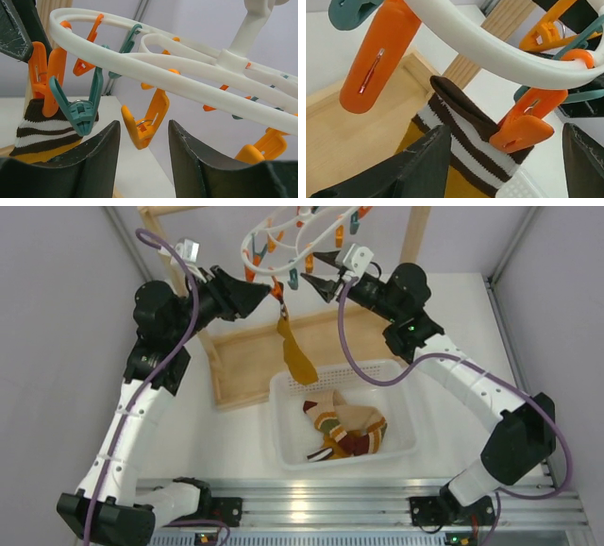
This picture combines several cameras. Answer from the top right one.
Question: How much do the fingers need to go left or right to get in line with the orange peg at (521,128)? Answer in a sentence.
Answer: The lateral shift required before the jaws line up with the orange peg at (521,128) is 0.8 centimeters to the right.

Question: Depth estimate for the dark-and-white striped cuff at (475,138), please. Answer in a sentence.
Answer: The camera sees the dark-and-white striped cuff at (475,138) at a depth of 18.6 centimeters.

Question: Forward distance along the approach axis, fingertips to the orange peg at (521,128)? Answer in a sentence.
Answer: The forward distance from the fingertips along the gripper's pointing direction to the orange peg at (521,128) is 1.0 centimeters.

